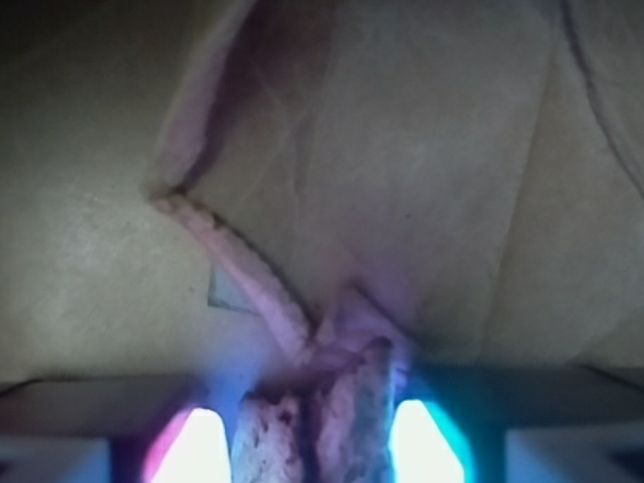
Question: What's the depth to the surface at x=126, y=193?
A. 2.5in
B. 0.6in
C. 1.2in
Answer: A

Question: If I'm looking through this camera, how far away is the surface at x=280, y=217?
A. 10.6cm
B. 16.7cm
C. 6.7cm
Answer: C

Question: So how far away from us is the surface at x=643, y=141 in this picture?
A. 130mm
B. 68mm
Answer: B

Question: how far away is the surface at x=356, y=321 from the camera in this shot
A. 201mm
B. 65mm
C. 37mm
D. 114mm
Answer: B

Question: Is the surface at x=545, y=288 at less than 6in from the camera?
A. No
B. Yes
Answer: B

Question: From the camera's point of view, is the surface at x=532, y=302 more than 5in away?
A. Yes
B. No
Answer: B

